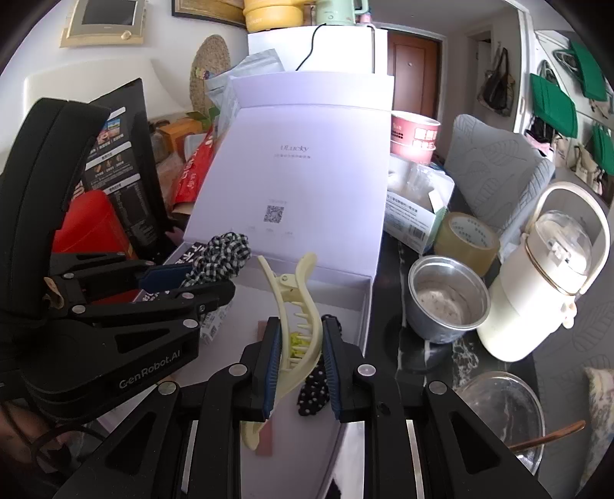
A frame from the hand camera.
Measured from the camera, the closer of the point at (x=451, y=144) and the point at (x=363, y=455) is the point at (x=363, y=455).
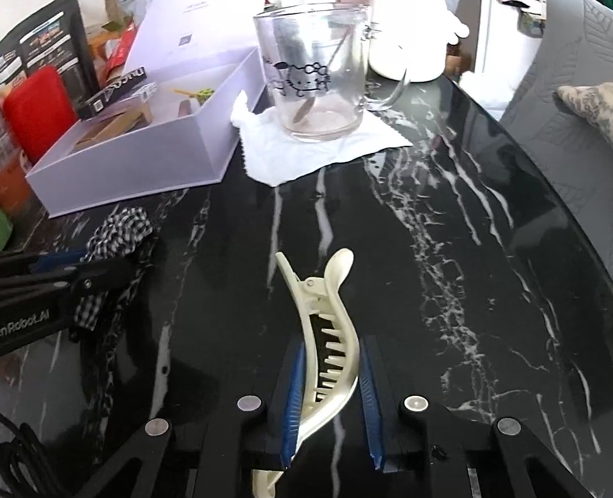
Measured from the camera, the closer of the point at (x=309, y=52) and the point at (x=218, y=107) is the point at (x=309, y=52).
